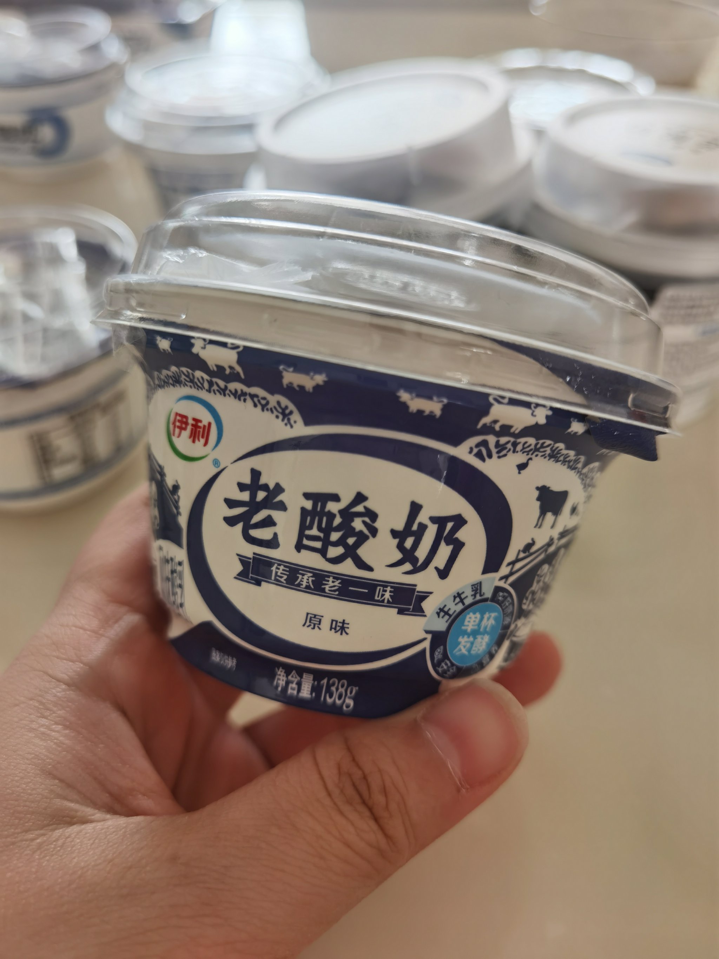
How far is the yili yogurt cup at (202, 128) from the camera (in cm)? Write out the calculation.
Edges: (122, 84), (322, 82)
Real size ≈ 8.3 cm
Apparent size = √((322 − 122)² + (84 − 82)²) = 200 px
Focal length ≈ 750 px
Depth = focal length × real size / apparent size = 750 × 8.3 / 200 = 31.1 cm
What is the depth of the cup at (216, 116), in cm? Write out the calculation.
Edges: (123, 81), (325, 79)
Real size ≈ 8.4 cm
Apparent size = √((325 − 123)² + (81 − 79)²) = 202 px
Depth = focal length × real size / apparent size = 750 × 8.4 / 202 = 31.2 cm
